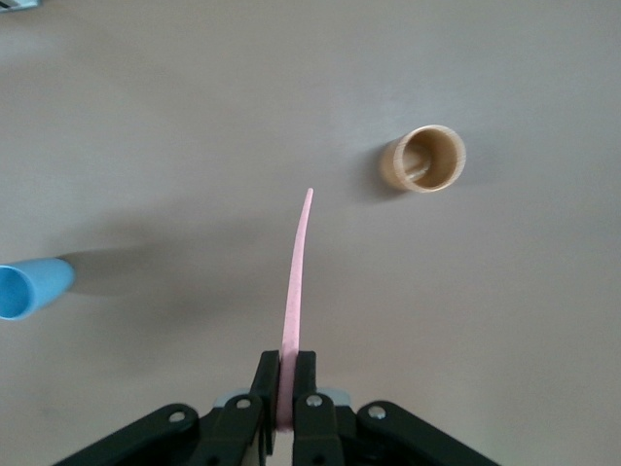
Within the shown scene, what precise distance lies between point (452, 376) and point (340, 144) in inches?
17.00

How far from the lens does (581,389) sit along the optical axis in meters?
0.635

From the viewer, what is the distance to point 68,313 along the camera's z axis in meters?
0.634

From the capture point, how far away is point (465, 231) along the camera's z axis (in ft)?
1.957

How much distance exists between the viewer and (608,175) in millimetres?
577

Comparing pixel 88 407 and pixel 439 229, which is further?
pixel 88 407

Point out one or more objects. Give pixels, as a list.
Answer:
- stick (296, 281)

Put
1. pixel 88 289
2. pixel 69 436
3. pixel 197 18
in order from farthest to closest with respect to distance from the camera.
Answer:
pixel 69 436, pixel 88 289, pixel 197 18

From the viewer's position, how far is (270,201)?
59.6 cm

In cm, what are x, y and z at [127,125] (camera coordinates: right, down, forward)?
(-28.4, -16.8, 58.2)

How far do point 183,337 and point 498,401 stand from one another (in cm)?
55.2

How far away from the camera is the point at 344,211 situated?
59.6 centimetres

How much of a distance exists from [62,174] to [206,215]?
0.780ft

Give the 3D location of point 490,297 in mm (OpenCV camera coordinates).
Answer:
(295, 105, 613)

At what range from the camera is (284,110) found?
1.881 ft

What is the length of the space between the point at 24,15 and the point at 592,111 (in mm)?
861

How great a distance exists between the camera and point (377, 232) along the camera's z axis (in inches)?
23.63

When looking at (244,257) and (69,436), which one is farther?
(69,436)
